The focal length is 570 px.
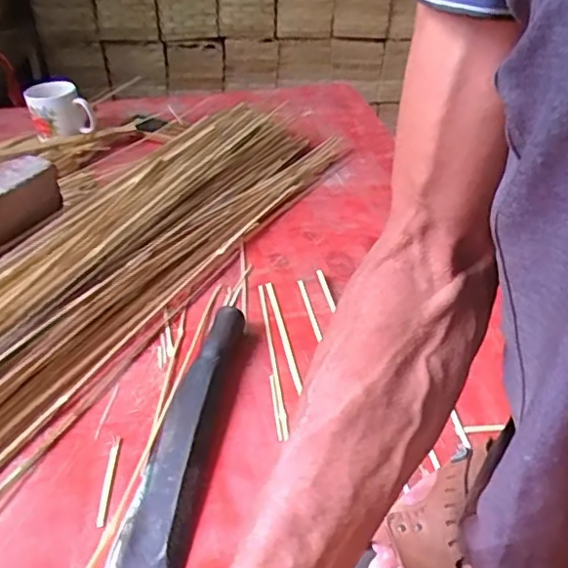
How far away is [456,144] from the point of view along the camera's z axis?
0.249 metres

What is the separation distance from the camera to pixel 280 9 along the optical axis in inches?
66.99

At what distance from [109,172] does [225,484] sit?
53.8 cm

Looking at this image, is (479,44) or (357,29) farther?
(357,29)

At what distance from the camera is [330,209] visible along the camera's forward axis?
803mm

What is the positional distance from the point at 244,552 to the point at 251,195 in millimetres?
573

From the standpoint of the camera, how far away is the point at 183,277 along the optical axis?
0.666 metres

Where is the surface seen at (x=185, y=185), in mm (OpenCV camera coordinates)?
(-128, -128, 741)

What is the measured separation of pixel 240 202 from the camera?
2.530 feet

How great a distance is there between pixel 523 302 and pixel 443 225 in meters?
0.074

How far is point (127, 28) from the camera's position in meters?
1.826

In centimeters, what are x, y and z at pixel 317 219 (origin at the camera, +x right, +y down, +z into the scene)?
(4.7, -9.0, 78.5)

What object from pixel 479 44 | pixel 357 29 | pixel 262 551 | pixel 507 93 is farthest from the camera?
pixel 357 29

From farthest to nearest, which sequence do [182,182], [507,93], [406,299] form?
1. [182,182]
2. [406,299]
3. [507,93]

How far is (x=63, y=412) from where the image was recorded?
0.524 meters

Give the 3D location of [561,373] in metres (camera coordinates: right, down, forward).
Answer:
(0.096, 0.031, 0.195)

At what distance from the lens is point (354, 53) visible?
1800 millimetres

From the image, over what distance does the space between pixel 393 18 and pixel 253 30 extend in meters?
0.452

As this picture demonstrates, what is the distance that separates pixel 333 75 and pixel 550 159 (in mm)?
1724

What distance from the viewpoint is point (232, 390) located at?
1.790ft

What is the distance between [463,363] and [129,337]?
385 mm

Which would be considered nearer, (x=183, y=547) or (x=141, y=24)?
(x=183, y=547)

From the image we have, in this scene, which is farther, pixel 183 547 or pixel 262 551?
pixel 183 547
